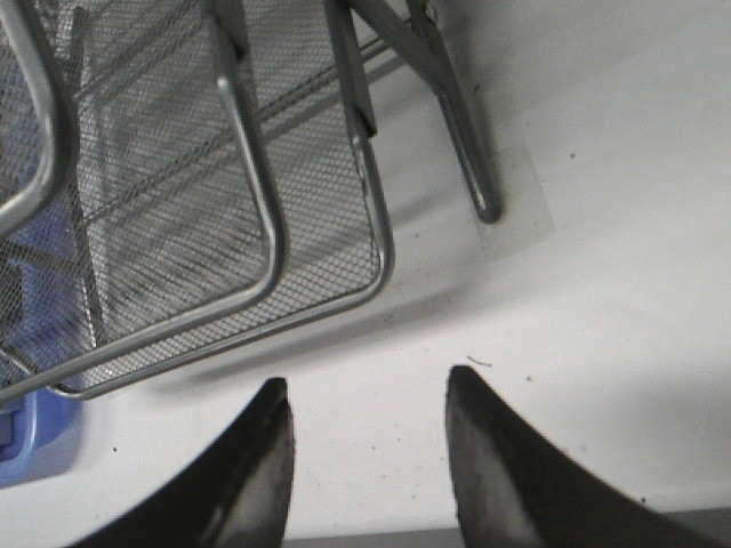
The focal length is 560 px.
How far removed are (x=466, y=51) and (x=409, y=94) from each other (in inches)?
1.25

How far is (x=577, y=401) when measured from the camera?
20.8 cm

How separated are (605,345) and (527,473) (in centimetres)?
14.5

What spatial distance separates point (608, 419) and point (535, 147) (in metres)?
0.107

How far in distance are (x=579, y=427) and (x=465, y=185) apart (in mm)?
106

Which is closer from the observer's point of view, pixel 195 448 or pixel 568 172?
pixel 568 172

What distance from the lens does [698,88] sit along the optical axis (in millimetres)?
198

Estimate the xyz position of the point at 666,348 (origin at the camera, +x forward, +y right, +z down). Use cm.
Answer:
(19.3, 10.4, 3.0)

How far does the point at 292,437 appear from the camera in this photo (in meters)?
0.111

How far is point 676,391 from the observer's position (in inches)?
7.49

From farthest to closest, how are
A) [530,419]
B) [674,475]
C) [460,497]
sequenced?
[530,419]
[674,475]
[460,497]

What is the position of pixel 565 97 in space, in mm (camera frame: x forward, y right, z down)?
(224, 81, -65)

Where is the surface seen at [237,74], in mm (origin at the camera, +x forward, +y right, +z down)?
(141, -31, -46)

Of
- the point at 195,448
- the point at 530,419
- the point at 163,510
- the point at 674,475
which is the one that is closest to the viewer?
the point at 163,510

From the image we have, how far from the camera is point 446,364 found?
240mm

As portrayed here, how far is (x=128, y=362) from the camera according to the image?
304 mm

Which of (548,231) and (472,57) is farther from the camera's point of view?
(472,57)

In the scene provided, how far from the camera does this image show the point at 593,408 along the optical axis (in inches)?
8.05

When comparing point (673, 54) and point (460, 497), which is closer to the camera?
point (460, 497)

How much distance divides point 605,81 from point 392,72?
0.100m

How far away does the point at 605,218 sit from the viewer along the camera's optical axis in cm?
21.0

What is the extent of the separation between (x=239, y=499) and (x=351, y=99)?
0.144 metres

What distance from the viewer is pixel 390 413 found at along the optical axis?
0.252m
